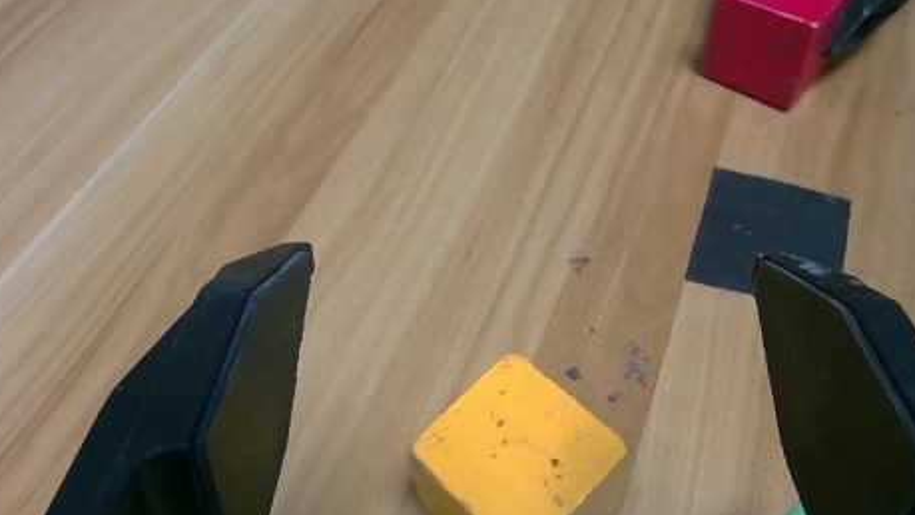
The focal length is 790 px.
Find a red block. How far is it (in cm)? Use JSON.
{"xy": [780, 6], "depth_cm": 29.0}
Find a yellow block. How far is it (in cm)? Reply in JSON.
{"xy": [517, 466], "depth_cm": 18.3}
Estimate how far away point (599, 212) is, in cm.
28.5
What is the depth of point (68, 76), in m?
0.355
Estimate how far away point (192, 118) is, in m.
0.331
